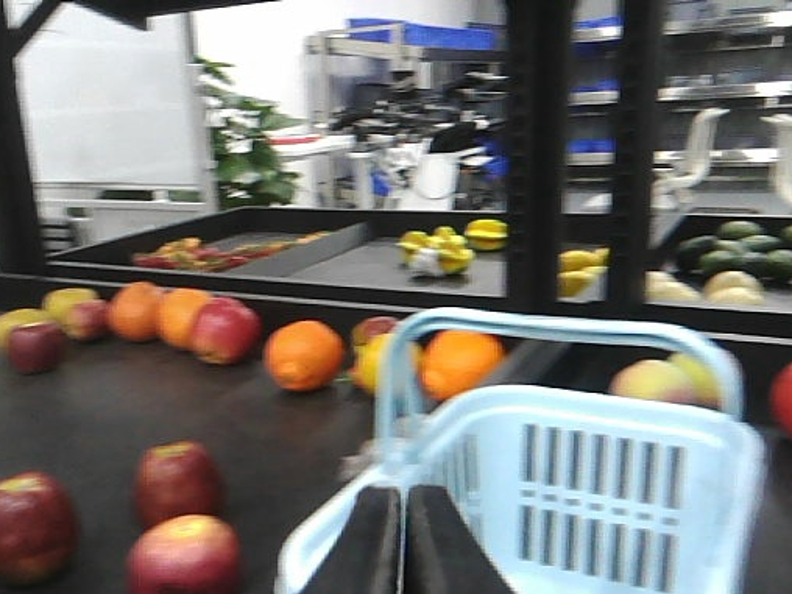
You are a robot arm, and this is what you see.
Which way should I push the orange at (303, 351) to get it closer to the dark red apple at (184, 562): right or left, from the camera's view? left
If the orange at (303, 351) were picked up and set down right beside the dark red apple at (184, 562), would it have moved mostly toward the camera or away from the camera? toward the camera
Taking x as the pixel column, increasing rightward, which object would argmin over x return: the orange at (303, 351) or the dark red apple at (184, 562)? the dark red apple
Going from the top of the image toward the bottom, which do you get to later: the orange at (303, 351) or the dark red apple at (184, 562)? the dark red apple
